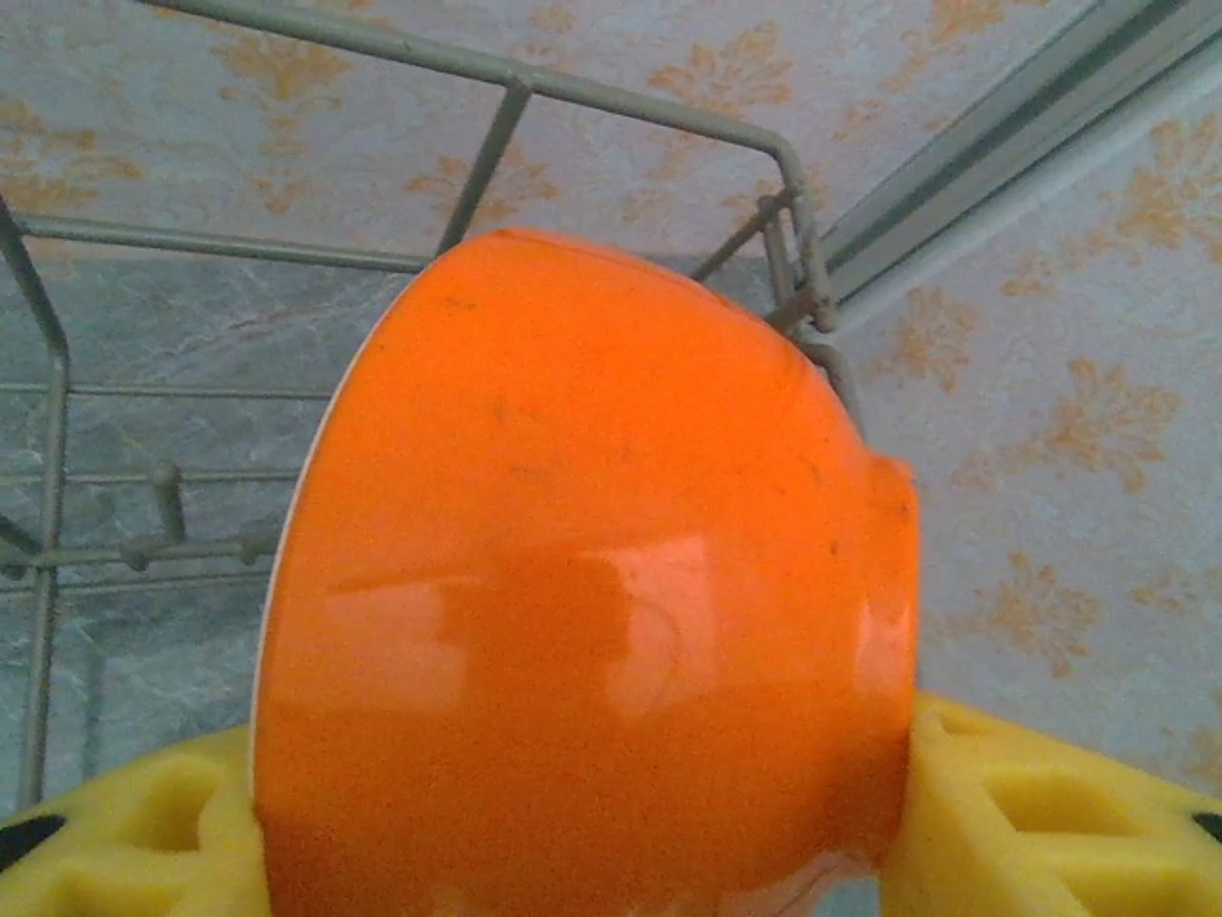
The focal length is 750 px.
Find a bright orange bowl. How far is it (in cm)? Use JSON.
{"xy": [594, 595], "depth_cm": 6.9}
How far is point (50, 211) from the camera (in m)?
0.232
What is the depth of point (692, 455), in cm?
7.7
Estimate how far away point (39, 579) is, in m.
0.205
